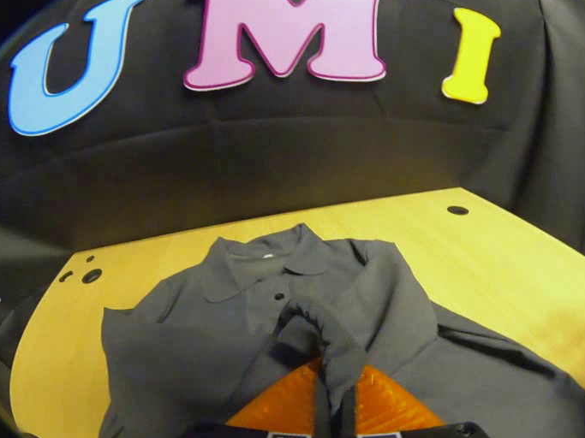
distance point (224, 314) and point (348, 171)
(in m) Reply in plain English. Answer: From point (224, 314) to point (348, 171) it is 0.411 metres.
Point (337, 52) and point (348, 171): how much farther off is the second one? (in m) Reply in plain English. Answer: Seen from the camera, point (348, 171) lies further off than point (337, 52) by about 0.179 metres.
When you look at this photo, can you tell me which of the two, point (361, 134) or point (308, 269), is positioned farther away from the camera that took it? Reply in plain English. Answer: From the camera's viewpoint, the farther of point (361, 134) and point (308, 269) is point (361, 134).
